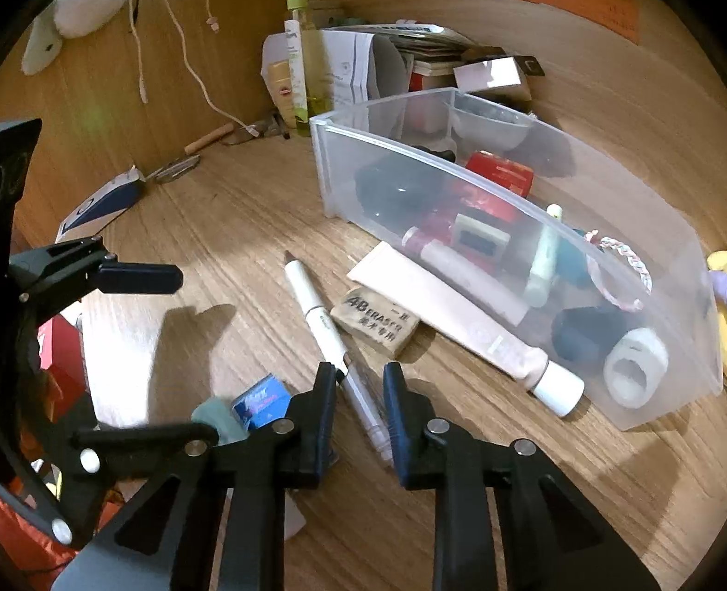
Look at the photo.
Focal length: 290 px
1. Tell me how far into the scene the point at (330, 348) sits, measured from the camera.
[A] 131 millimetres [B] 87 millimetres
[A]
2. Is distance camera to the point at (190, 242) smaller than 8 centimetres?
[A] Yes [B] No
[B]
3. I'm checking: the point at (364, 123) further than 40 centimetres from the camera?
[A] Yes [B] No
[B]
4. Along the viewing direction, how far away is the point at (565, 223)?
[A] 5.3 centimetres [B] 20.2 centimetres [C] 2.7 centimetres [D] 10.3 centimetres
[B]
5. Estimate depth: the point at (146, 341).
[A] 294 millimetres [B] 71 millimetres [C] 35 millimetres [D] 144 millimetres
[D]
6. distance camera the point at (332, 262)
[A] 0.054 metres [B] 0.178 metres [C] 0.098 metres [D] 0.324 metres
[B]
